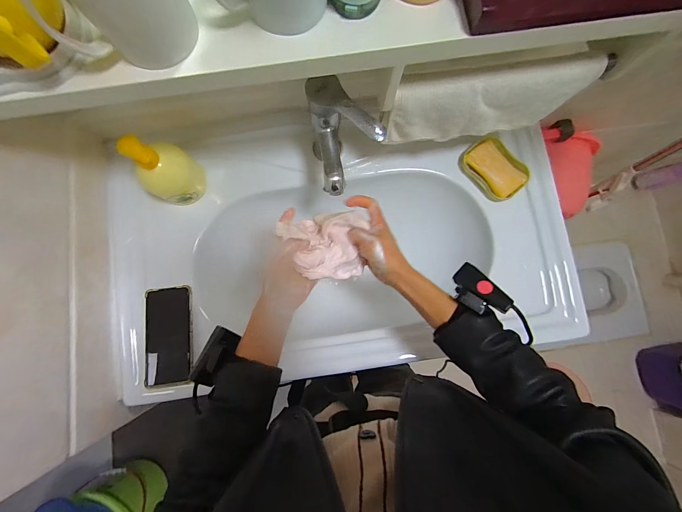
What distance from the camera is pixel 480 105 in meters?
0.39

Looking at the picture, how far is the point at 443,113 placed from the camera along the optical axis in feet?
1.31

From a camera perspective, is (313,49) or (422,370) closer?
(313,49)

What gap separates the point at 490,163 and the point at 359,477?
1.731ft

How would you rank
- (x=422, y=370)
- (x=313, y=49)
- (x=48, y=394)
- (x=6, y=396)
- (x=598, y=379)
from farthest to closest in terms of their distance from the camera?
(x=598, y=379), (x=422, y=370), (x=48, y=394), (x=6, y=396), (x=313, y=49)

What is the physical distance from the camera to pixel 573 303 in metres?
0.52

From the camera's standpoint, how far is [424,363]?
617mm

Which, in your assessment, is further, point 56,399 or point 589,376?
point 589,376

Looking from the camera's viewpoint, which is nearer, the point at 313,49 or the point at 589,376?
the point at 313,49

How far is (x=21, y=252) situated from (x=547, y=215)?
2.607 feet

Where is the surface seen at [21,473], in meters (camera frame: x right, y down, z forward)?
(-0.370, 0.252, 0.346)

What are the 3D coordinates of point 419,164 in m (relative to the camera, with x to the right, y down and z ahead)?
(0.162, -0.188, 0.616)

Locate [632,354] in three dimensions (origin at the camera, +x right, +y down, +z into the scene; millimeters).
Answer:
(1232, 415, 1263)

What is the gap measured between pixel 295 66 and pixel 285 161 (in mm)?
306

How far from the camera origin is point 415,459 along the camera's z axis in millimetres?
241

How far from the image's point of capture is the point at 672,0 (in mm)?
286

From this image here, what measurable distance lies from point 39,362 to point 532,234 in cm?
77.2

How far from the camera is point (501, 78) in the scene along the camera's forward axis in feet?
1.17

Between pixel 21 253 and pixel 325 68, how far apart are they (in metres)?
0.43

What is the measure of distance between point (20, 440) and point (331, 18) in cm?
57.5

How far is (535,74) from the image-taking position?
14.00 inches

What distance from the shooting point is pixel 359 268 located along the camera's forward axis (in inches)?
16.92

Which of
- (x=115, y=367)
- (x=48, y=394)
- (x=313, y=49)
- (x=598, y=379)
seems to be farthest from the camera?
(x=598, y=379)
